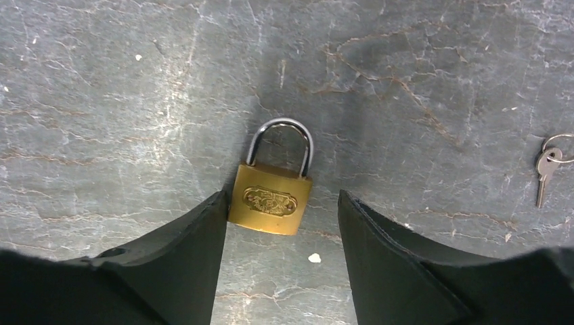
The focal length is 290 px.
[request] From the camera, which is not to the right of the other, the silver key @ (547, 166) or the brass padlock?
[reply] the brass padlock
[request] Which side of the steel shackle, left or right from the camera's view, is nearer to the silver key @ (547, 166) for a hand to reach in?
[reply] right
